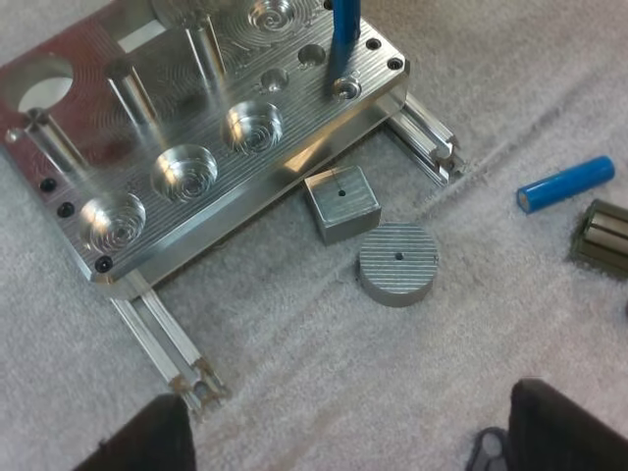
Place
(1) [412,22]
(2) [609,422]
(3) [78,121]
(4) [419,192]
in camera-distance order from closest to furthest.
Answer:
1. (2) [609,422]
2. (3) [78,121]
3. (4) [419,192]
4. (1) [412,22]

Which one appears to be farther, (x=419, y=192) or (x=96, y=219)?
(x=419, y=192)

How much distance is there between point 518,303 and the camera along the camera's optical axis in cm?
38.7

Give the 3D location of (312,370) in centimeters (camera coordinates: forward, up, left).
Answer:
(37.5, -7.8, 0.9)

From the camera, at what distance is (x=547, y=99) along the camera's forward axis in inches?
17.71

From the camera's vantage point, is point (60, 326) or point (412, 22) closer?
point (60, 326)

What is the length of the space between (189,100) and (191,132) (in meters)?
0.03

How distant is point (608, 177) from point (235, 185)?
0.25 meters

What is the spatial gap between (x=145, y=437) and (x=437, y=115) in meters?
0.40

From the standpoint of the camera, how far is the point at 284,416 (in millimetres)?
365

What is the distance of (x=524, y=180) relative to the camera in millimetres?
424

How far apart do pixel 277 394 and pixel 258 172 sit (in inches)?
5.45

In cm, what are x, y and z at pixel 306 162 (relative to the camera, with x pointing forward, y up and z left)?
(39.4, 5.6, 1.3)

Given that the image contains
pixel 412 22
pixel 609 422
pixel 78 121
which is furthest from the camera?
pixel 412 22

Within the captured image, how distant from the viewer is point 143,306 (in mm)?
375

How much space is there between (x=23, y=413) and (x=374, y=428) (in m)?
0.22

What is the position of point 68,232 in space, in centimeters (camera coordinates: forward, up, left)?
(36.0, 0.9, 15.4)

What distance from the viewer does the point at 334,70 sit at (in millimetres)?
398

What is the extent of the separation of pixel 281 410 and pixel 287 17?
10.44 inches

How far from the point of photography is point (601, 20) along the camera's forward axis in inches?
18.79

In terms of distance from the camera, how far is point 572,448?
0.08m

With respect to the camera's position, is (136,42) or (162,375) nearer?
(162,375)

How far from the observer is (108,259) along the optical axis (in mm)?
349
